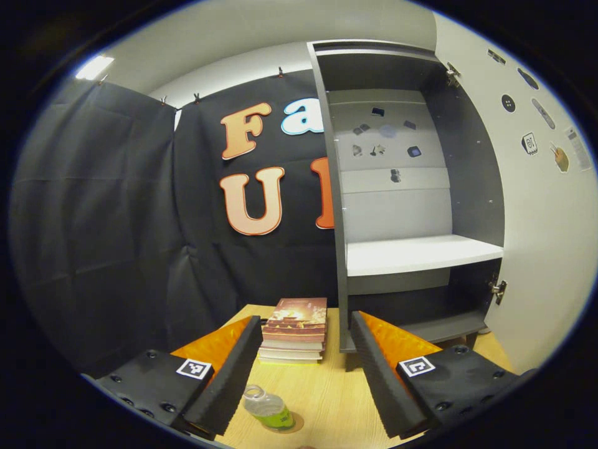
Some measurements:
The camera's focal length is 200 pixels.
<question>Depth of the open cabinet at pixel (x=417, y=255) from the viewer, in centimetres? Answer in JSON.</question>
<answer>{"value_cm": 34.1}</answer>
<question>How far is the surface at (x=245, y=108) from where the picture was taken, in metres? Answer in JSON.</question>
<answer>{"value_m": 0.853}</answer>
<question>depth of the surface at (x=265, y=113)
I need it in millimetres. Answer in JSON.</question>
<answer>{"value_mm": 823}</answer>
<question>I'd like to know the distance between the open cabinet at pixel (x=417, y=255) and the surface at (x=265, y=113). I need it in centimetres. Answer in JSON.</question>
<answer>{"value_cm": 93.1}</answer>
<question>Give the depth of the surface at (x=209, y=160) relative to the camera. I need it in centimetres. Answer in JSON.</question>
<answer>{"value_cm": 91.6}</answer>
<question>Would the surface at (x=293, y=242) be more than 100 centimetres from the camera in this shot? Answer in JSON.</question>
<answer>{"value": false}</answer>
